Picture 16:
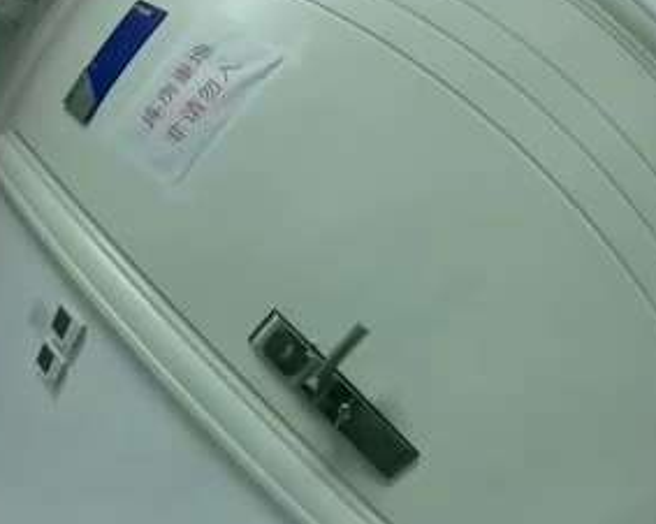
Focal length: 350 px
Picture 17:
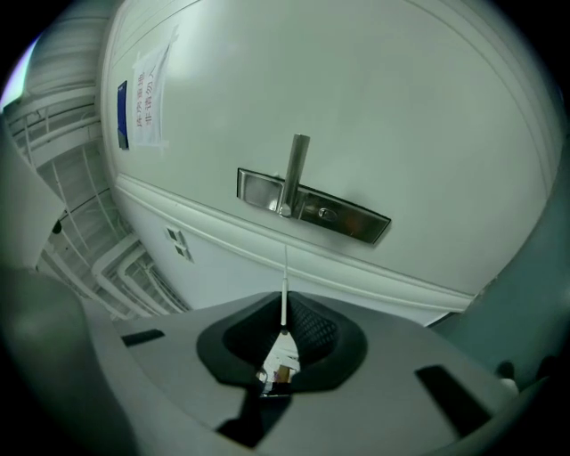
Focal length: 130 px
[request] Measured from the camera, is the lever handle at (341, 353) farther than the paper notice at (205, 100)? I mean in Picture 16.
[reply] no
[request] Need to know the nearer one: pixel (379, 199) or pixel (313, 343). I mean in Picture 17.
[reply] pixel (313, 343)
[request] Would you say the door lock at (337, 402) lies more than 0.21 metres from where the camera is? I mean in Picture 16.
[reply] yes
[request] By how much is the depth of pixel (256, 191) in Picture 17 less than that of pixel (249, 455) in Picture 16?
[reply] 0.245 metres
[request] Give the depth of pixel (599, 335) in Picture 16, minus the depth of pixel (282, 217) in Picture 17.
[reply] 0.159 metres
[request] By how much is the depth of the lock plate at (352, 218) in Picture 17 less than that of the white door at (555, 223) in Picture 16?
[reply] 0.244 metres
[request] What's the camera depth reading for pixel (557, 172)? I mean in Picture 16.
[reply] around 0.503 metres
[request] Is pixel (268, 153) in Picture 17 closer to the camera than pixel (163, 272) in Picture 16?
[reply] yes
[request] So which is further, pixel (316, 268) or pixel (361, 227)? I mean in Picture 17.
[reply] pixel (316, 268)
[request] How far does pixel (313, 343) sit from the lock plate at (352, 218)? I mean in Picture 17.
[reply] around 0.236 metres
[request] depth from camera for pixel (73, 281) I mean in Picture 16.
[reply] around 0.645 metres
